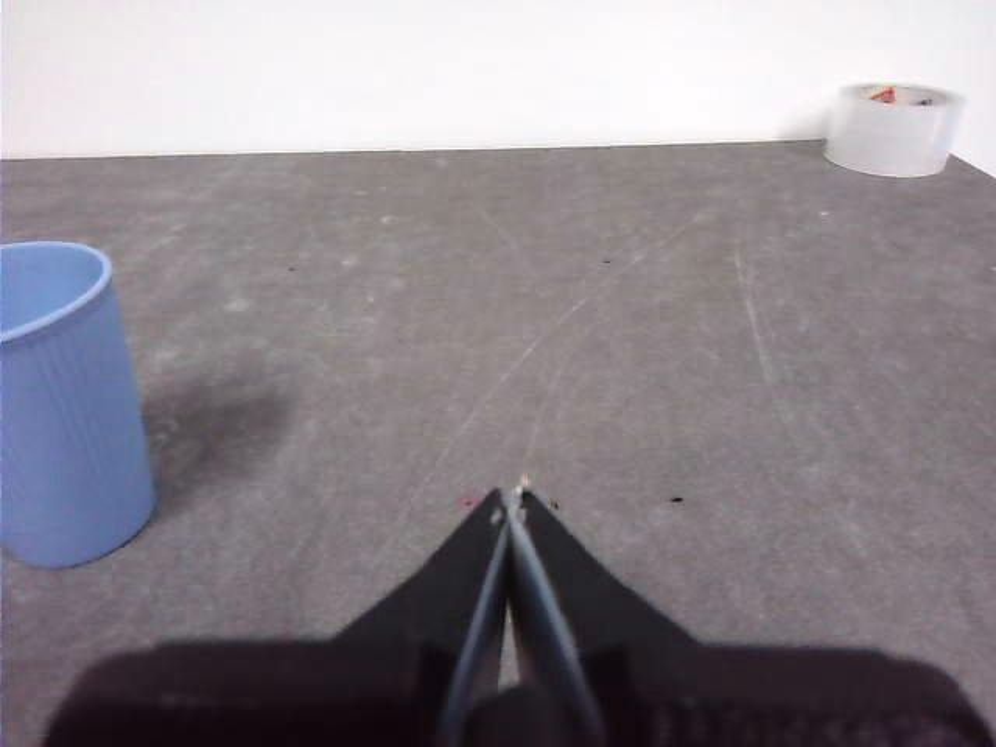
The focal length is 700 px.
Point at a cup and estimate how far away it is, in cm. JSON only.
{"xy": [78, 497], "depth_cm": 25.9}
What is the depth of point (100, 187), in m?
0.64
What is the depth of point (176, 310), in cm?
44.7
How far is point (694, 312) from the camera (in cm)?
43.5
